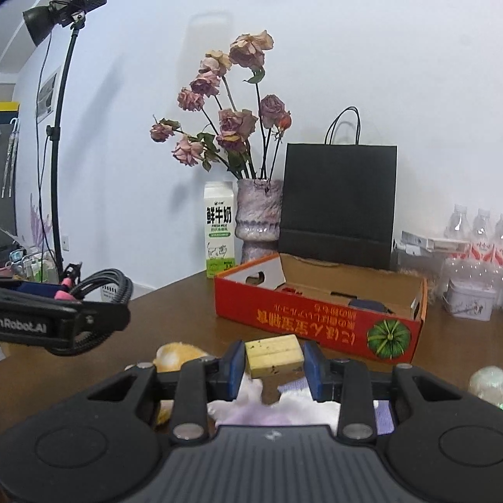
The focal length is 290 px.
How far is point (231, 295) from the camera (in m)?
0.449
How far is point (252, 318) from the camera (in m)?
0.441
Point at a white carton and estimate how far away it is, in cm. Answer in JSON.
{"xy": [218, 192], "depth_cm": 64.4}
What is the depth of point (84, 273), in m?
1.250
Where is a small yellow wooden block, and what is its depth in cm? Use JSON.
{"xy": [274, 355], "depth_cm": 14.0}
